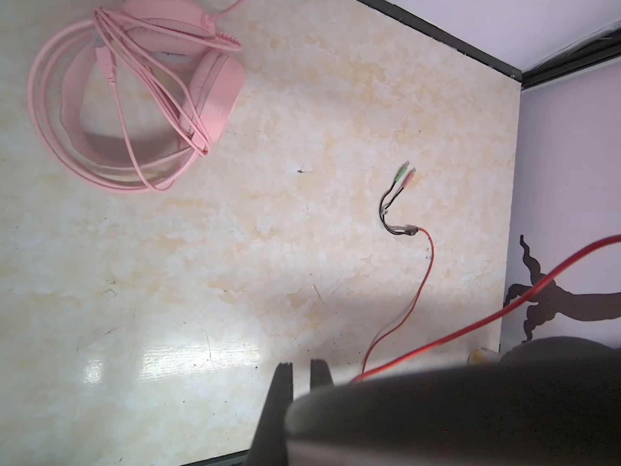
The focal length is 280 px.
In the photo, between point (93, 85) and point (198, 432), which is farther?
point (198, 432)

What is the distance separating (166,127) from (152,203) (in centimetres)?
9.5

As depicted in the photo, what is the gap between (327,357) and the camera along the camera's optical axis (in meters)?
0.487

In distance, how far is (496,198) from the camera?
670 millimetres

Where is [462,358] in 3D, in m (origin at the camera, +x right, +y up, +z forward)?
(0.340, -0.263, 0.647)

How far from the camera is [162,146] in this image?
1.152 feet

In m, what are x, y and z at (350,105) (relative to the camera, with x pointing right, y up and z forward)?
(0.069, 0.207, 0.477)

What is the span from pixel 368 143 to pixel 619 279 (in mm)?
572

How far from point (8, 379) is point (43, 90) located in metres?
0.306

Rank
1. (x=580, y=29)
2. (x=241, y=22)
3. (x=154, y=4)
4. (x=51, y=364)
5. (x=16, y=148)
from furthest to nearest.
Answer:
1. (x=580, y=29)
2. (x=241, y=22)
3. (x=51, y=364)
4. (x=16, y=148)
5. (x=154, y=4)

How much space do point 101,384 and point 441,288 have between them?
23.79 inches

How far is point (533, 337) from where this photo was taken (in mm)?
710

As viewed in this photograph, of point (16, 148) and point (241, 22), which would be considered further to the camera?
point (241, 22)

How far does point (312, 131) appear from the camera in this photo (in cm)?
44.7

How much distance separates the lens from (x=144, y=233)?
0.349 m

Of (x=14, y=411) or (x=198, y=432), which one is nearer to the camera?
(x=14, y=411)

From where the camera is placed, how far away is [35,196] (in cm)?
29.8

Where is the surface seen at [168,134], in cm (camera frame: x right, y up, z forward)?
(-19.0, 12.2, 35.3)

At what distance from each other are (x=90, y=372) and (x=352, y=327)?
0.387 m

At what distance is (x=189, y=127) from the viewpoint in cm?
30.6

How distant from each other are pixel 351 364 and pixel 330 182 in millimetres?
308

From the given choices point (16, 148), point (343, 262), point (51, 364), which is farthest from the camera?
point (343, 262)

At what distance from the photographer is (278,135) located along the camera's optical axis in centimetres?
42.1
